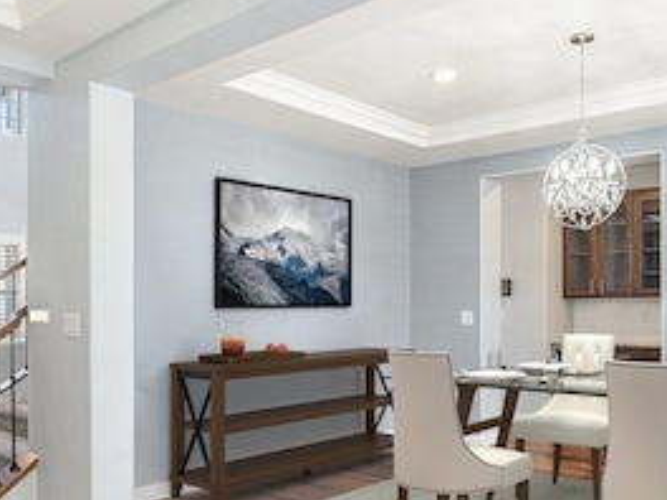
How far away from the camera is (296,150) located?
5480 millimetres

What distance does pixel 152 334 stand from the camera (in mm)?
4467

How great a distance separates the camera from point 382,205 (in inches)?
245

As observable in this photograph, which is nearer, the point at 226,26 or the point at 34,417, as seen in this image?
the point at 226,26

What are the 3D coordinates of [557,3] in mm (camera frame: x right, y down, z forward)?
(1026, -1109, 3402)

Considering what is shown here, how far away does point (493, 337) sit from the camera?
6063 millimetres

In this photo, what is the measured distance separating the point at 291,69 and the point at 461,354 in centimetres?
286

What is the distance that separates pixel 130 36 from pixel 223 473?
7.88 feet

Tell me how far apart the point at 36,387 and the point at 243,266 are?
64.9 inches

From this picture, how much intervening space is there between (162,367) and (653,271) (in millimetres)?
4507

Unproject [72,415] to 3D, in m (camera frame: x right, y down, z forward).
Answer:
(-1.29, 0.83, 3.55)

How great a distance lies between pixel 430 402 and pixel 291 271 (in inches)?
95.7

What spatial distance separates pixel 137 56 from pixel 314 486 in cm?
282

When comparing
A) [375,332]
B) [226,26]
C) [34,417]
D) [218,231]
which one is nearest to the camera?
[226,26]

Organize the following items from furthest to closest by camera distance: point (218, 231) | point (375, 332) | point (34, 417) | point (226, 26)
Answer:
point (375, 332)
point (218, 231)
point (34, 417)
point (226, 26)

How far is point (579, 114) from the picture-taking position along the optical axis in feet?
16.0

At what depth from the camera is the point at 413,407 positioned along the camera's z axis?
3144 millimetres

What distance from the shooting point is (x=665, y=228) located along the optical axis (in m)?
4.97

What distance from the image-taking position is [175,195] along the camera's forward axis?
15.3ft

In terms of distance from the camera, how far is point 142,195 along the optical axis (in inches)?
177

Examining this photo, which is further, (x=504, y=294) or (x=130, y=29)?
(x=504, y=294)

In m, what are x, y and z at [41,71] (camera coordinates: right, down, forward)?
(-1.46, -0.87, 3.76)

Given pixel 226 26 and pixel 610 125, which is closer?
pixel 226 26
